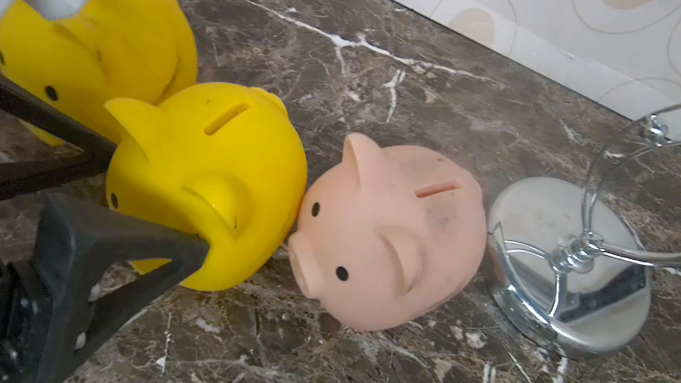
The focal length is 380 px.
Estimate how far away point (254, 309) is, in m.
0.260
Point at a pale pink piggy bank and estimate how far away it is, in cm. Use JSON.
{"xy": [389, 238], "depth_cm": 18.9}
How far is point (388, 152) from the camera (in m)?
0.230
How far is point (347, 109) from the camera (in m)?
0.351
